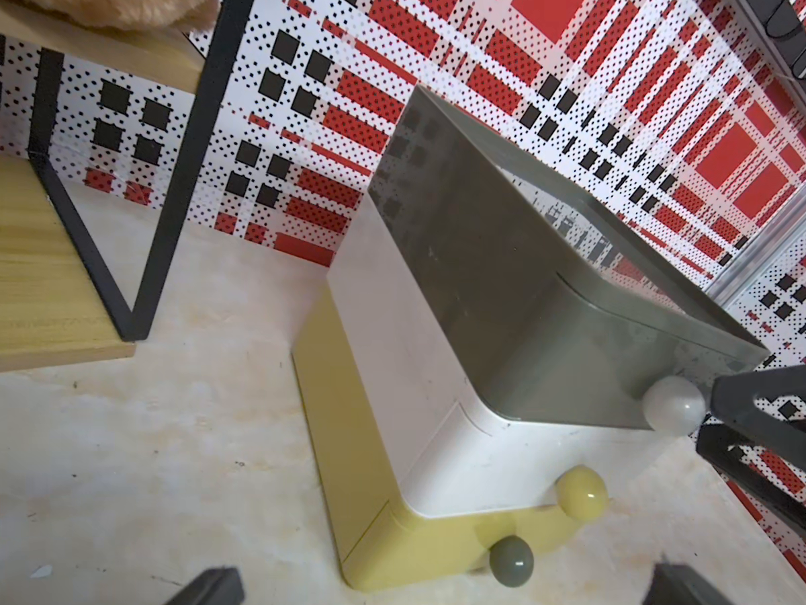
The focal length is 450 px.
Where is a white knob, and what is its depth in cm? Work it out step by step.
Pixel: (672, 400)
Endpoints: (649, 423), (698, 390)
Size in the image = sqrt((698 - 649)**2 + (423 - 390)**2) = 59 px
True size ~ 2.8 cm
Distance = focal length * true size / size in the image = 450 * 2.8 / 59 = 21.4 cm
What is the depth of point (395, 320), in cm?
26.0
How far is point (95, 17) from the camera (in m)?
0.157
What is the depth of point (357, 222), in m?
0.313
